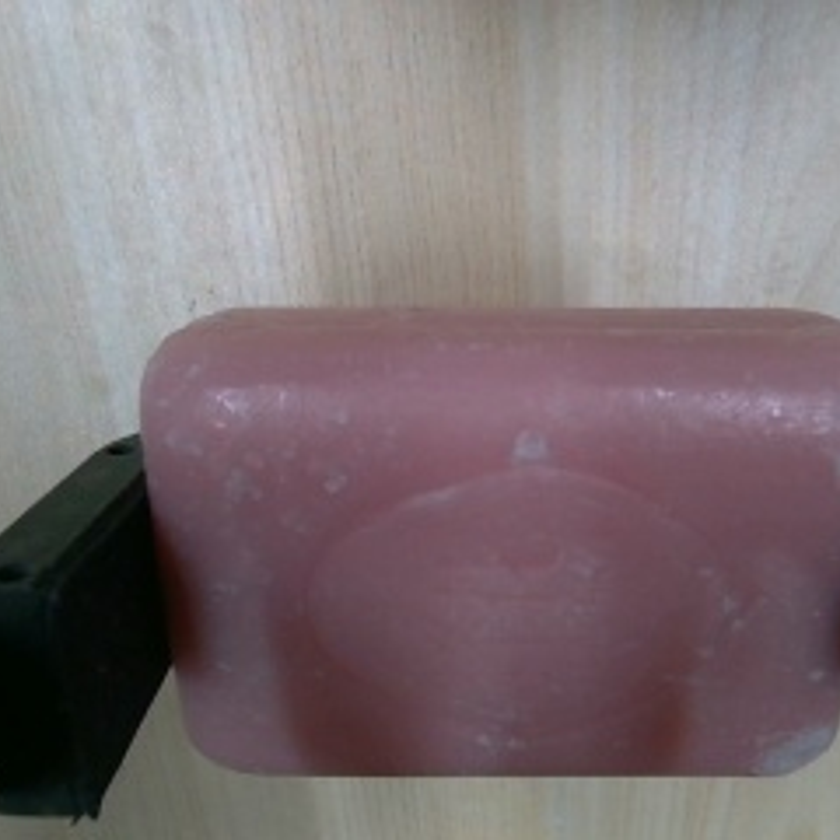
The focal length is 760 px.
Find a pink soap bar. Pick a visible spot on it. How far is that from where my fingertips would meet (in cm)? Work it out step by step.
Where the fingertips would meet: at (499, 463), depth ≈ 11.2 cm
Pink soap bar: at (519, 519), depth ≈ 6.8 cm
Ahead = object depth - fingertip depth = 6.8 - 11.2 = -4.4 cm
Right of the fingertips ≈ -0.2 cm
Down from the fingertips ≈ 0.2 cm
Straight-line distance = sqrt(ahead^2 + right^2 + down^2) = sqrt((-4.4)^2 + (-0.2)^2 + 0.2^2) = 4.4 cm
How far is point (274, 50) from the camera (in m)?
0.126
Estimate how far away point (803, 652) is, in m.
0.075
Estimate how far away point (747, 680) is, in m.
0.075
